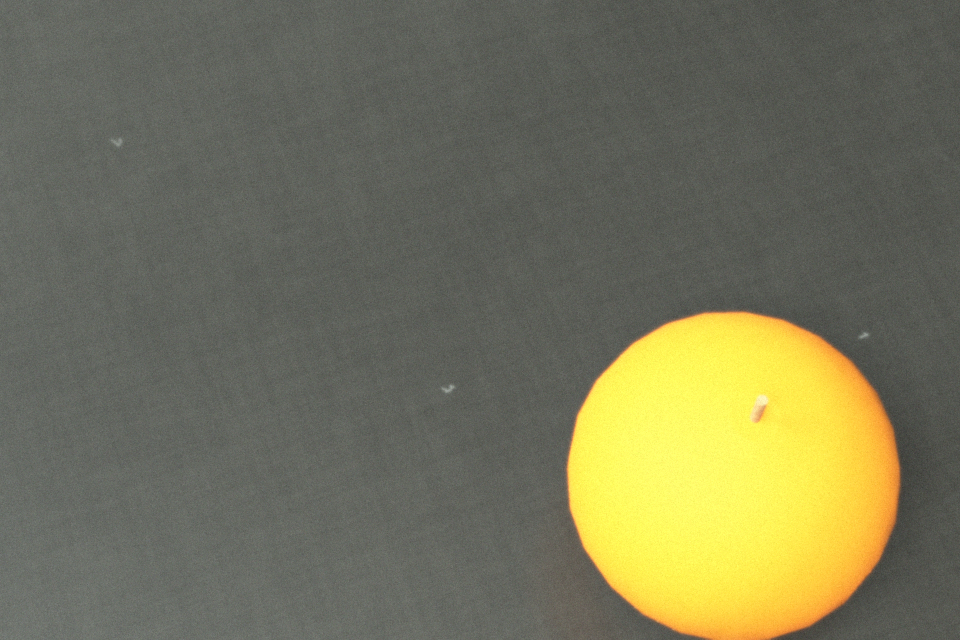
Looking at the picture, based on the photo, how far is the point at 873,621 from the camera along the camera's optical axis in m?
0.447

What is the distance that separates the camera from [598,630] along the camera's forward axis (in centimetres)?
44.5

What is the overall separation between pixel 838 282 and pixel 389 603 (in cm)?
15.5

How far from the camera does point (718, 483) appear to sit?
1.271ft

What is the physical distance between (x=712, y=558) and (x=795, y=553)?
0.061 ft

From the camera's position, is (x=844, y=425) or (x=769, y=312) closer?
(x=844, y=425)

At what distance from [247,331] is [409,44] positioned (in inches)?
4.12

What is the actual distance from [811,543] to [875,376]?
0.328 feet

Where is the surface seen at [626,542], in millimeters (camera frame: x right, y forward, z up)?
(34, 399, -51)

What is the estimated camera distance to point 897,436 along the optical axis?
18.48 inches

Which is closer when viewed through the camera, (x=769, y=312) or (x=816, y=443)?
(x=816, y=443)

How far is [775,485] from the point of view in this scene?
0.387 m

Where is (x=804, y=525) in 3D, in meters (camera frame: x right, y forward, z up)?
(0.072, 0.388, -0.046)

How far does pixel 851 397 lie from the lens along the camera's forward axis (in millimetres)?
401

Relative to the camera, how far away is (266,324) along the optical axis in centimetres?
48.1

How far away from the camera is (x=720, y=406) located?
393mm

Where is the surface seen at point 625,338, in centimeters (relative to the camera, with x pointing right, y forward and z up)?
(4.0, 48.1, -0.5)

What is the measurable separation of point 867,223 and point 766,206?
2.9 centimetres

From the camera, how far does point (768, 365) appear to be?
15.71 inches

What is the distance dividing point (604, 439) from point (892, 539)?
99 millimetres
